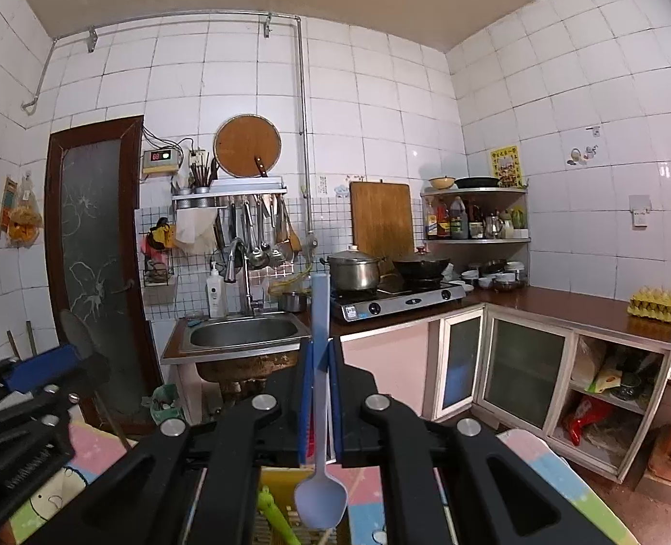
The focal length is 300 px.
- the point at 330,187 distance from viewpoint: 1.69 meters.
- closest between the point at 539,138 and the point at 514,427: The point at 514,427.
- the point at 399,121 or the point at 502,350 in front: The point at 502,350.
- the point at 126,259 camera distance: 1.29 meters.
